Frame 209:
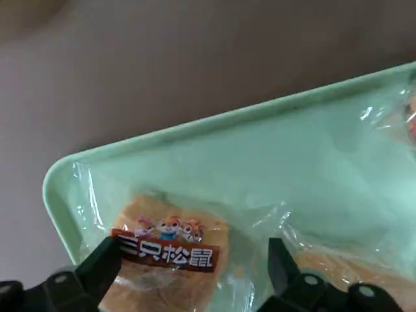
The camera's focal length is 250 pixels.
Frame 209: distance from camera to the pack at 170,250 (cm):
14
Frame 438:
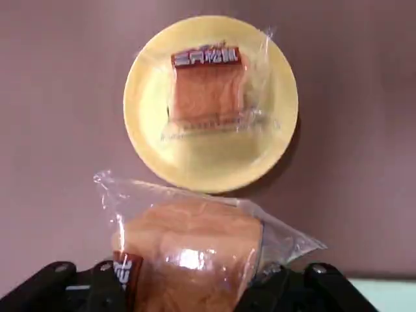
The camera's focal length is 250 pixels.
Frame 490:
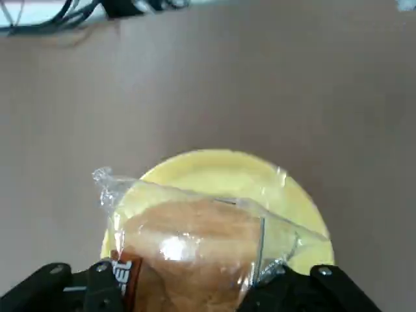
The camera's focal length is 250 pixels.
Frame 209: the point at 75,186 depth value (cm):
19
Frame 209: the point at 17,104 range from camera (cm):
18
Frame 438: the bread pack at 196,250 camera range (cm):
13
